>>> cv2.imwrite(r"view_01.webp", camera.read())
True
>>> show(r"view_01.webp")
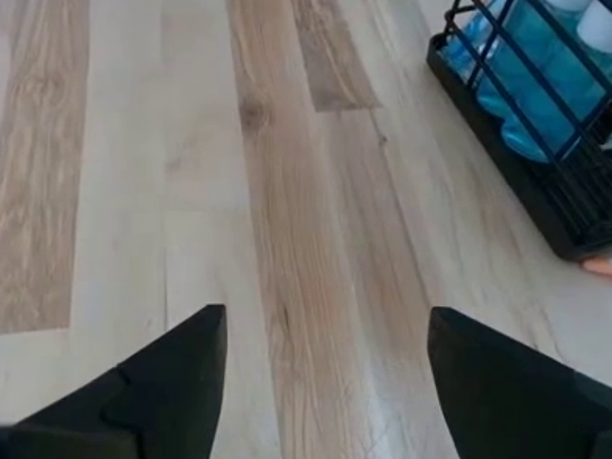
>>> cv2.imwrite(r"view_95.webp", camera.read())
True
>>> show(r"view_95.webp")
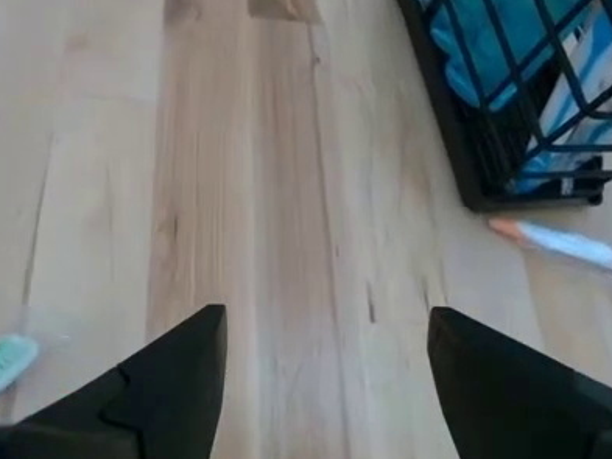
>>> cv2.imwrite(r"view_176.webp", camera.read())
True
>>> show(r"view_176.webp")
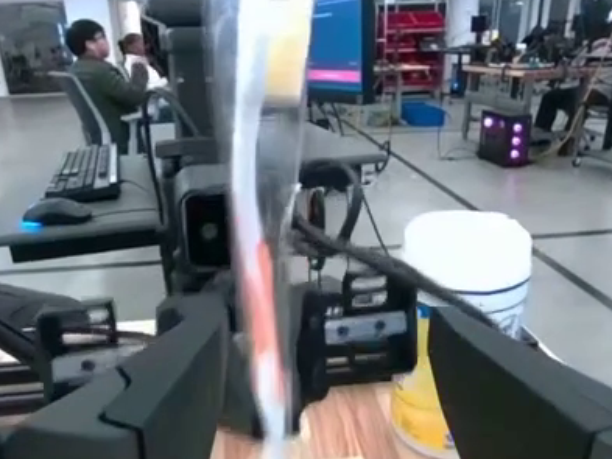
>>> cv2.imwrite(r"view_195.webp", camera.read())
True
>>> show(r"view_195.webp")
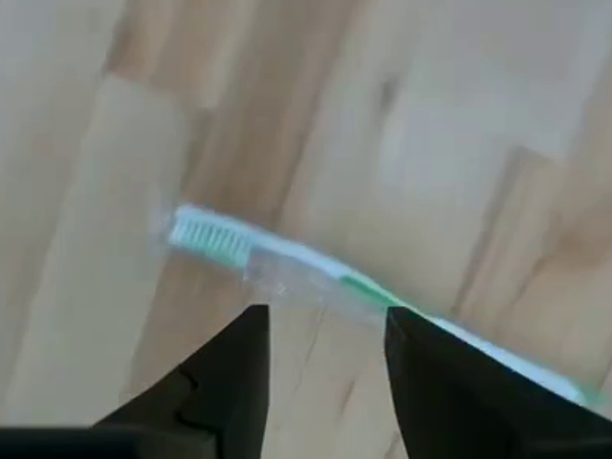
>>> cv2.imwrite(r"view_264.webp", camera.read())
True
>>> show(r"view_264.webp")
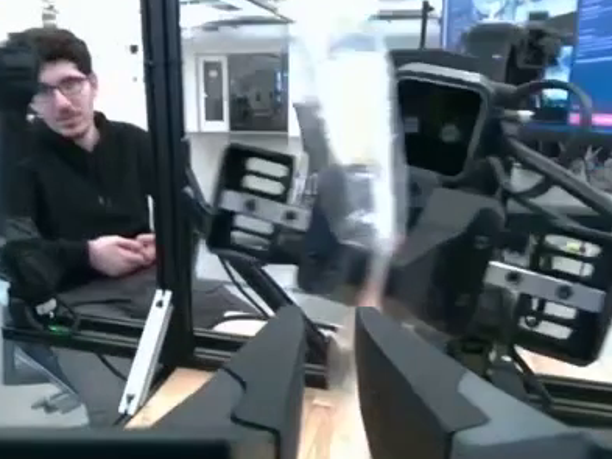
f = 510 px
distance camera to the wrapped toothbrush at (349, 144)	143 millimeters
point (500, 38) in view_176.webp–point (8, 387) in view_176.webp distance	5610 millimeters
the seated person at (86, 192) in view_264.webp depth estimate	1326 millimeters
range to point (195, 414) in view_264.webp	61 millimeters
